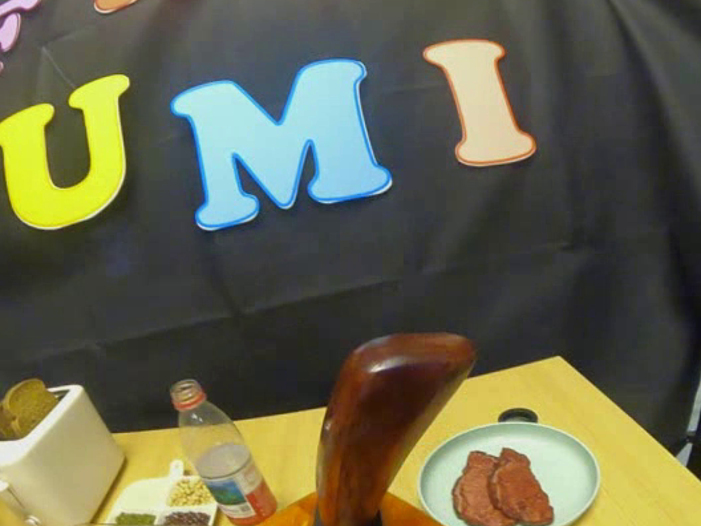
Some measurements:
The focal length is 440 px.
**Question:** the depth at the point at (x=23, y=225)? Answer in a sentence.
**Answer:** The z-distance from the camera to the point at (x=23, y=225) is 28.2 in.

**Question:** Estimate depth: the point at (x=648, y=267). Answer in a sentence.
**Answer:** Seen from the camera, the point at (x=648, y=267) lies at a depth of 28.3 in.

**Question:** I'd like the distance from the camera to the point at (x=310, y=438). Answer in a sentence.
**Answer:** From the viewpoint of this photo, the point at (x=310, y=438) is 23.5 in away.

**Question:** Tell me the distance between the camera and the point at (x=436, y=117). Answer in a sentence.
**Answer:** The camera depth at the point at (x=436, y=117) is 29.8 in.

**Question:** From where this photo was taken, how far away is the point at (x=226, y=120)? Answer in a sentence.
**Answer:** Relative to the camera, the point at (x=226, y=120) sits at a depth of 29.1 in.

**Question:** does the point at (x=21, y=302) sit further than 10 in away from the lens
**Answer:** yes

